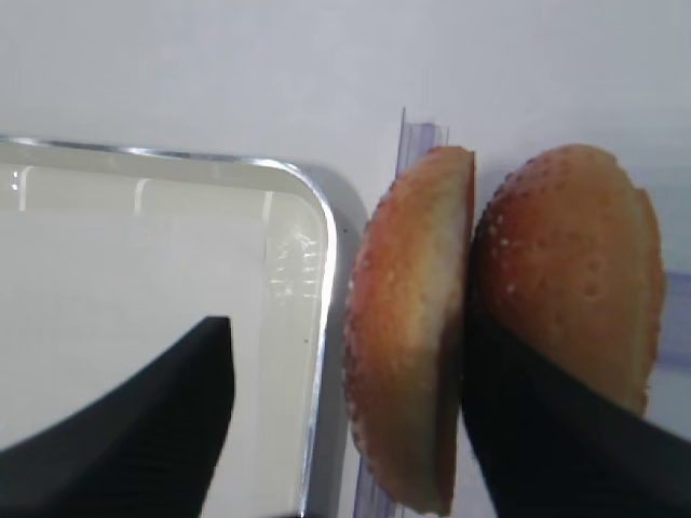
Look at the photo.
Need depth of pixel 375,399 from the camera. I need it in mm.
Roughly 107 millimetres from the viewpoint.

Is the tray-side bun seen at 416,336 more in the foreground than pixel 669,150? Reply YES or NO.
YES

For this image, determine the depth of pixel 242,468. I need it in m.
Estimated at 0.227 metres.

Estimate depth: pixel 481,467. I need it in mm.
Roughly 110 millimetres from the viewpoint.

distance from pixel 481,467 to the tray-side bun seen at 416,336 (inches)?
It's about 1.4 inches.

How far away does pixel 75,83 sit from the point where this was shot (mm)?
245 millimetres from the camera.

